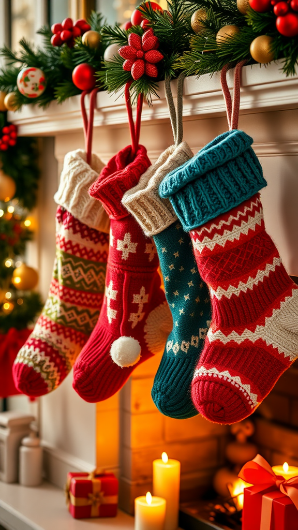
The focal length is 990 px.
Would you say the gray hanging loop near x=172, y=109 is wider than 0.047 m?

no

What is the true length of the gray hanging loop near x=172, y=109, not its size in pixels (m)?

0.10 m

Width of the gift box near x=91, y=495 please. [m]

0.09 m

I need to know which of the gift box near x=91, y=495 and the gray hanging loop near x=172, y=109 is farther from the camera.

the gift box

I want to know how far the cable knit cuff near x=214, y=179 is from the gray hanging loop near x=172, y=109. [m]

0.17 m

